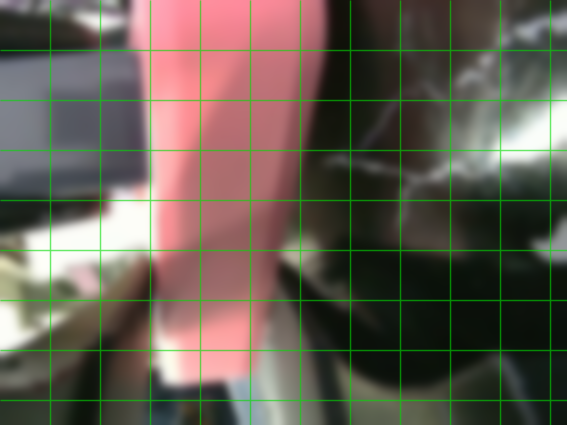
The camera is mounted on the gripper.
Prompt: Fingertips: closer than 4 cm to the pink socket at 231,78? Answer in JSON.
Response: {"answer": false}

